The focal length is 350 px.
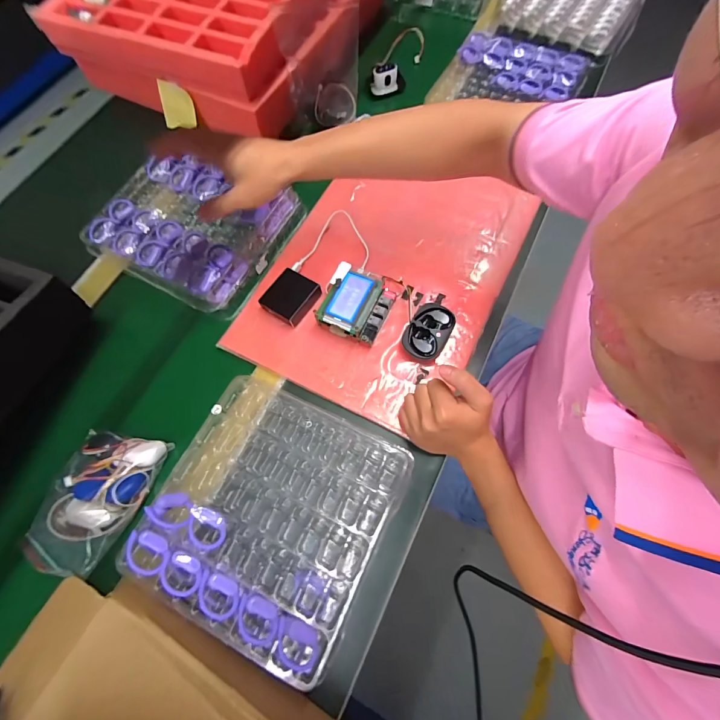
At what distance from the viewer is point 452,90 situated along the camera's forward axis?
2.244ft

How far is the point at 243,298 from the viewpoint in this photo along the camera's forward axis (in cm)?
56.4

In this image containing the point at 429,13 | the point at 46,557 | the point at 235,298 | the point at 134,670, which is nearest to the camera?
the point at 134,670

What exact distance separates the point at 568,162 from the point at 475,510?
20.20 inches

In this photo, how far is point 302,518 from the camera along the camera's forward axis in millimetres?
421

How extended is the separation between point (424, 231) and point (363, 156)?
20.0 centimetres

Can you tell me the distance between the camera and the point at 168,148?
41.3 cm

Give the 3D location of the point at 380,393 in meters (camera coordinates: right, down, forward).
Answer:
(0.029, 0.047, 0.483)

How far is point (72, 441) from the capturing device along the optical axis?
0.480 meters

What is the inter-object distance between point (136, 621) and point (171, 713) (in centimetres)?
8.5

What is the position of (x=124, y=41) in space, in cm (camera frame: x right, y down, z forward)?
(-39.4, -53.3, 57.8)

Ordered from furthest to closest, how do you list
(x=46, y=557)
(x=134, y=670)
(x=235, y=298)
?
1. (x=235, y=298)
2. (x=46, y=557)
3. (x=134, y=670)

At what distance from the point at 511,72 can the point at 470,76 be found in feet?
0.262

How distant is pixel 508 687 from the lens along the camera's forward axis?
102.5 centimetres

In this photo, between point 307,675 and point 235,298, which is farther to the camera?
point 235,298

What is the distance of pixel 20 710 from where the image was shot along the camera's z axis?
12.54 inches

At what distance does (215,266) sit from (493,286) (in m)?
0.422

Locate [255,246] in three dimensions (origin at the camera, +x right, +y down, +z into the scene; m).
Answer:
(-0.171, -0.186, 0.566)

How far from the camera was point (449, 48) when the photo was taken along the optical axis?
82.5cm

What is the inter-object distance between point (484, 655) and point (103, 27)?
1770 mm

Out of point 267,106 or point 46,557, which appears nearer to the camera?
point 46,557

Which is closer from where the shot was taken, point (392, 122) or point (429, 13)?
point (392, 122)

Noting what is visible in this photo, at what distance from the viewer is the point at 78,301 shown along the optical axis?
539 millimetres
